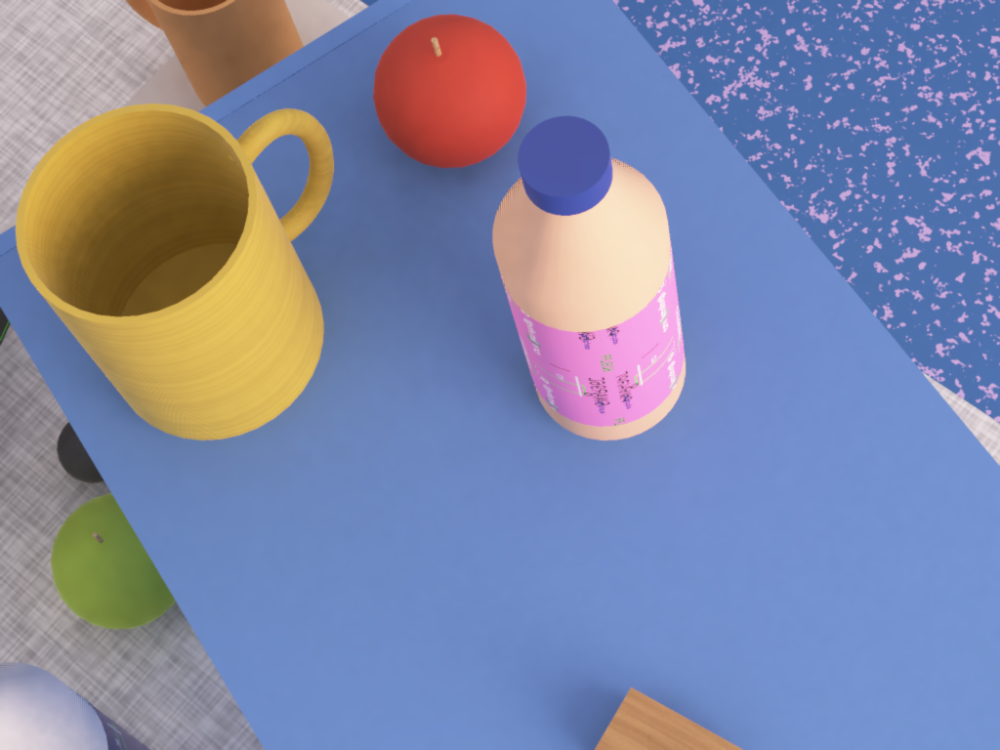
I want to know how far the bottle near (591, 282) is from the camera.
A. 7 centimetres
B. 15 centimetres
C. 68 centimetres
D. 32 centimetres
C
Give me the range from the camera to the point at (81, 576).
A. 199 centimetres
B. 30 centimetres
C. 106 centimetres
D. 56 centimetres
C
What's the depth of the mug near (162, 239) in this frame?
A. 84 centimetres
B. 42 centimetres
A
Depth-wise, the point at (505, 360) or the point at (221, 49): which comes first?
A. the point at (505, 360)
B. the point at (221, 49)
A
